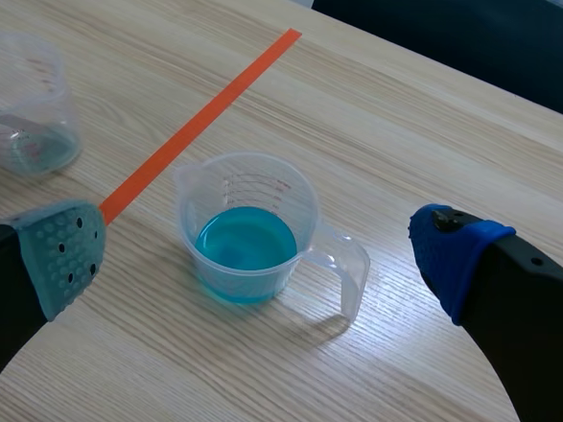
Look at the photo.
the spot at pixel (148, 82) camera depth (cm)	42
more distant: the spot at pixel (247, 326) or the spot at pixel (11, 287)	spot at pixel (247, 326)
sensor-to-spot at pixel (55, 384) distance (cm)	25
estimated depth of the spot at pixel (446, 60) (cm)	52
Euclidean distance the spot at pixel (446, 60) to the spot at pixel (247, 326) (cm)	46
